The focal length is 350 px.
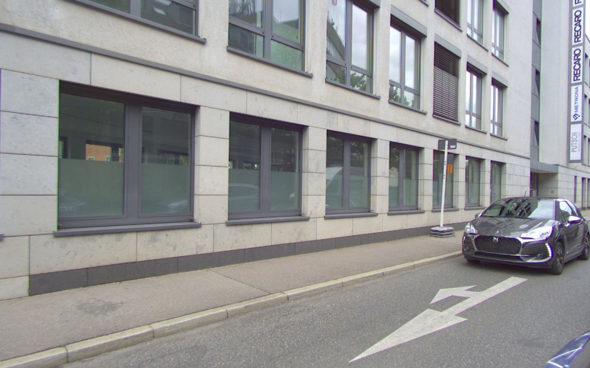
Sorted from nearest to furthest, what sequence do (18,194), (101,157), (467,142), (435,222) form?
(18,194)
(101,157)
(435,222)
(467,142)

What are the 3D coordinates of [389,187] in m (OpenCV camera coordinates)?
(2.66, 0.10, 10.06)

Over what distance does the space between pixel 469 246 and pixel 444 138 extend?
16.2ft

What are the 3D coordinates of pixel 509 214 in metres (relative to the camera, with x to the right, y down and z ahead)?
(4.56, 0.64, 7.70)

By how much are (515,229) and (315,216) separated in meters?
3.94

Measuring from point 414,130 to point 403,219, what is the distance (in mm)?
2707

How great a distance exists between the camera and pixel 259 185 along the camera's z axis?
7227mm

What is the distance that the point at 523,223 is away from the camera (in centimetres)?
698

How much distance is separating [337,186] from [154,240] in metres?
4.82

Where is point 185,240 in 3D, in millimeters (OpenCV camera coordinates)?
(-1853, 922, 5802)

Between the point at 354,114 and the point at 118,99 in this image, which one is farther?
the point at 354,114

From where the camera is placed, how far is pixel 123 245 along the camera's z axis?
5.11 metres

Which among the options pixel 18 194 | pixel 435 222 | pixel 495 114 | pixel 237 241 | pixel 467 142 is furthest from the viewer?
pixel 495 114

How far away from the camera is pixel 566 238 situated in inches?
282

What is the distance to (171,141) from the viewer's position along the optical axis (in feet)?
19.3

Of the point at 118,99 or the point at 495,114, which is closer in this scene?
the point at 118,99

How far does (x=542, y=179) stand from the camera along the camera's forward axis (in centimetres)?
2527

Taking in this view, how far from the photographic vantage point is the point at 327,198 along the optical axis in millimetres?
8611

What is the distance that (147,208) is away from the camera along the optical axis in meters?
5.64

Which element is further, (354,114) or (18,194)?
(354,114)

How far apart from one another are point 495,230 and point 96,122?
9447 mm

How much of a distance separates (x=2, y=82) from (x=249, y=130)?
6313 mm

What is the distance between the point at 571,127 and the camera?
2647cm
